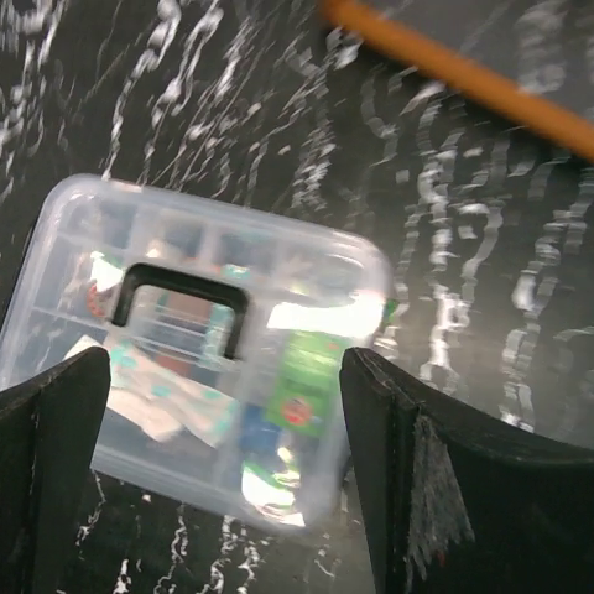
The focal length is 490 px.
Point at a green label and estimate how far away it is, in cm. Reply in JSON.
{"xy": [301, 405], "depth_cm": 26.6}
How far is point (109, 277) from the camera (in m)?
0.294
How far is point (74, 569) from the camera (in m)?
0.401
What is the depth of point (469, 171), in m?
0.393
